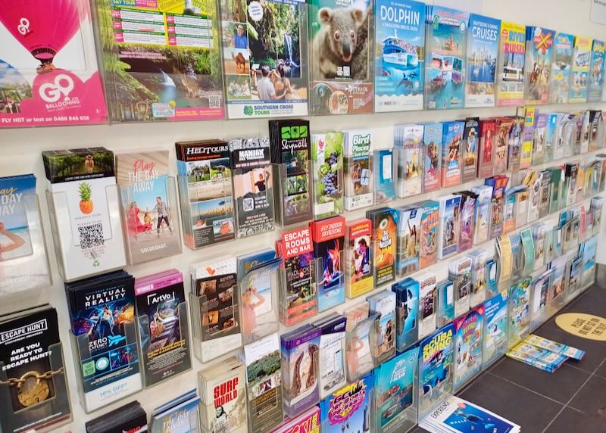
In the real scene, the colorful poster located at column 445, row 58 and the surface at column 420, row 182 are separated by 39 centimetres, point to point.
The depth of the colorful poster located at column 445, row 58 is 199 centimetres.
When the surface at column 162, row 205 and the surface at column 372, row 273 are compared by camera distance, the farther is the surface at column 372, row 273.
From the lens, the surface at column 420, row 182 is about 200 centimetres away.
